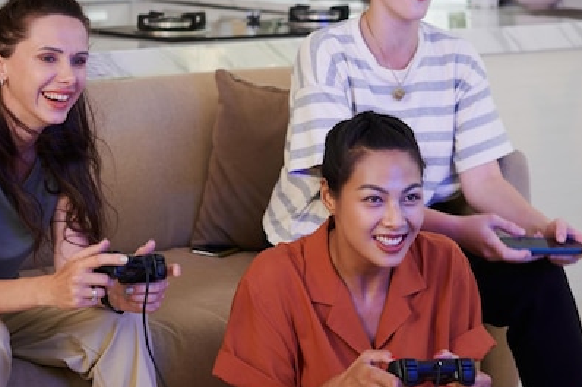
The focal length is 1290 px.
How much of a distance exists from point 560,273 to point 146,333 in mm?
784

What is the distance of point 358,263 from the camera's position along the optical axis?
190cm

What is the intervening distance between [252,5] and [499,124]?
2.52 meters

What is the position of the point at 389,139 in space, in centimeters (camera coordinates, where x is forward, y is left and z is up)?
(193, -15, 8)

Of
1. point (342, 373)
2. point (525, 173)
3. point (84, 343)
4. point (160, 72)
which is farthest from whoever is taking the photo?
point (160, 72)

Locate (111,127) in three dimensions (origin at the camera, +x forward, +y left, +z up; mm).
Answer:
(2764, 381, 140)

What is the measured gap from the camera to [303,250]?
1.95 m

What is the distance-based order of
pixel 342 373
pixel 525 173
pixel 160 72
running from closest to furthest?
1. pixel 342 373
2. pixel 525 173
3. pixel 160 72

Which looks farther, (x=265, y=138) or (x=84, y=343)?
(x=265, y=138)

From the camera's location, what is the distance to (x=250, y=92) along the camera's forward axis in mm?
2845

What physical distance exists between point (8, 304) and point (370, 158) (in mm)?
612

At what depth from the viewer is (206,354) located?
2.35 m

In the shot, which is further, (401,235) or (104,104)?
(104,104)

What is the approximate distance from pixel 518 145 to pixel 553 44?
32 centimetres

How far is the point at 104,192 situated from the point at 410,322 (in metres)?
1.02

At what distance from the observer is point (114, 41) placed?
11.6 feet

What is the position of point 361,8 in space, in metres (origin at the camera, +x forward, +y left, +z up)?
(4.60, -0.25, 0.66)

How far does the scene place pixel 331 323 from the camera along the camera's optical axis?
73.4 inches

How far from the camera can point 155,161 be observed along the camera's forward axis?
111 inches

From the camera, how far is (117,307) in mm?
2144

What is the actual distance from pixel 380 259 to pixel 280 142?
97 cm

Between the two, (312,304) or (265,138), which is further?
(265,138)

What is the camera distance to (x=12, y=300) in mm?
2025
